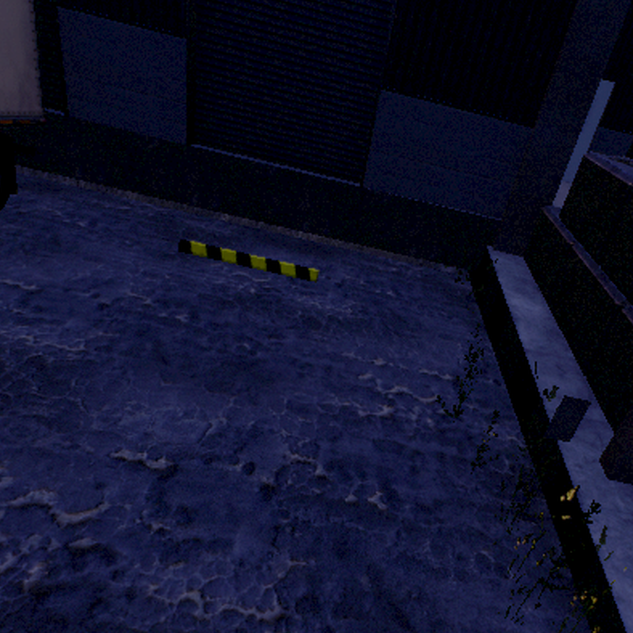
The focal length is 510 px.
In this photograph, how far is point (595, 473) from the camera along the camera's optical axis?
3986 mm

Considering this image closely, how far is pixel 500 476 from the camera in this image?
14.7 feet

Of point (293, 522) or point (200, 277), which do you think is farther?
point (200, 277)

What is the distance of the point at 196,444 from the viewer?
433 cm

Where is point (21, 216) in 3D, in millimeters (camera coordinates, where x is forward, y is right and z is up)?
(8799, -4405, 1431)

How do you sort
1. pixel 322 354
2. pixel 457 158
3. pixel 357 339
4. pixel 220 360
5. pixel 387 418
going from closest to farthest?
pixel 387 418, pixel 220 360, pixel 322 354, pixel 357 339, pixel 457 158

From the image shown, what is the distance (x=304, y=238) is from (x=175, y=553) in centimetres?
844

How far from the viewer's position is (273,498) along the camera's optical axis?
385cm

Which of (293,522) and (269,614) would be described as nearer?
(269,614)

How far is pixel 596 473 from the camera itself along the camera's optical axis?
3.99 m

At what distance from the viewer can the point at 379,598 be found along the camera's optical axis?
312 cm

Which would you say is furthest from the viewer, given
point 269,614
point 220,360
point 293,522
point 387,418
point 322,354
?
point 322,354

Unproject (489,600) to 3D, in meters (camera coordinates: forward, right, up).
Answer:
(3.19, 1.19, -1.95)

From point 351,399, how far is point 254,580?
246 centimetres

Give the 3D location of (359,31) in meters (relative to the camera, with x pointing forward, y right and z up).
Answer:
(8.53, 0.72, 4.26)

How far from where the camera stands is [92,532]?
3.37m

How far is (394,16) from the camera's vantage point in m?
8.25

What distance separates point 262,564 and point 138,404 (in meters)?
2.07

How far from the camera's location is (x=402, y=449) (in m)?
4.66

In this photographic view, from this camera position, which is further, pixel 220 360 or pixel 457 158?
pixel 457 158

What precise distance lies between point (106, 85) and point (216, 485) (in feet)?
25.4

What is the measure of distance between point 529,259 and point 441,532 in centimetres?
606

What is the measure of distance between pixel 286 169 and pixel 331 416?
5.62 m
